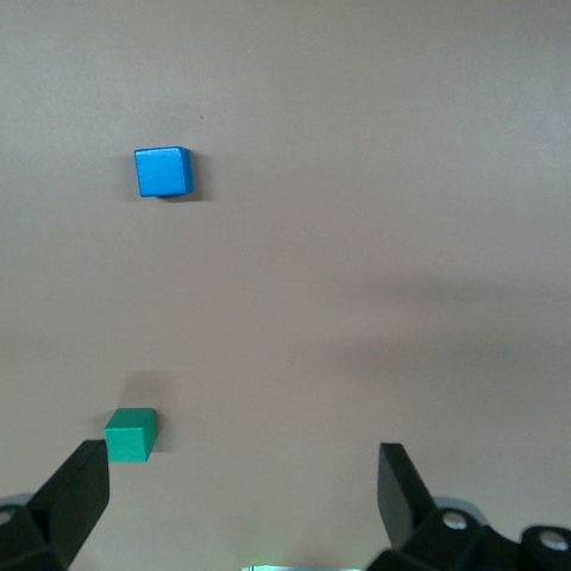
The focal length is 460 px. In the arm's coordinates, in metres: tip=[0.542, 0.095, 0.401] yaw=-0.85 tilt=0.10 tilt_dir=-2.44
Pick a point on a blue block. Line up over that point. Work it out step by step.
Blue block: pixel (163, 171)
Where the gripper would land: (267, 265)
Gap right in the picture: about -0.108 m
Gap up in the picture: about 0.111 m
Picture right, in the arm's axes = (cos(yaw), sin(yaw)) = (cos(-0.85), sin(-0.85)) = (0.660, -0.751)
Picture up, in the arm's axes = (-sin(yaw), cos(yaw)) = (0.751, 0.660)
Move = gap right * picture right + gap up * picture up = -0.108 * (0.660, -0.751) + 0.111 * (0.751, 0.660) = (0.012, 0.154) m
Target = tip + move = (0.542, 0.095) + (0.012, 0.154) = (0.554, 0.249) m
Length of the move = sqrt(0.012^2 + 0.154^2) = 0.154 m
Lined up already (within 0.02 m)? 0.154 >= 0.02, so no
